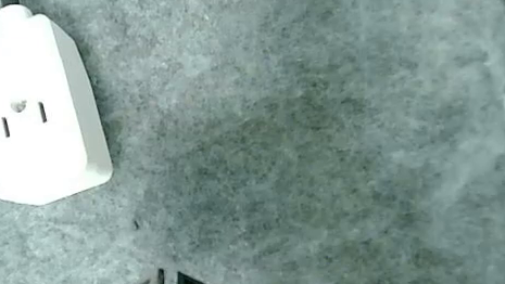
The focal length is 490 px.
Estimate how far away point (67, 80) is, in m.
0.14
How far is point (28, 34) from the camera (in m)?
0.14
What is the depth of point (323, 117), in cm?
14.0
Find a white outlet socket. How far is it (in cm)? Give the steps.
Location: (36, 115)
Edge pixels: (7, 5), (58, 198)
Apparent size = √((58 − 7)² + (198 − 5)²) = 200 px
True size ≈ 5.8 cm
Distance = focal length × true size / apparent size = 490 × 5.8 / 200 = 14.2 cm
